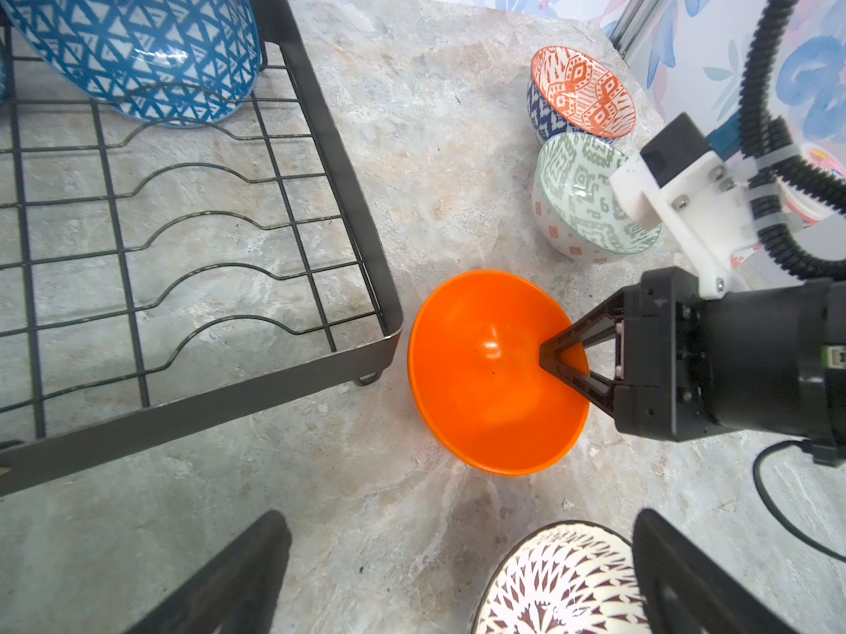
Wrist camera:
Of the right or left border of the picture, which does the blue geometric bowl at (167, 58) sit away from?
Right
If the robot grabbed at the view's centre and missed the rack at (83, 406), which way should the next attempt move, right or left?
Left
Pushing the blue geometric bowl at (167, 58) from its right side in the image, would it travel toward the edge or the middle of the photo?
The edge
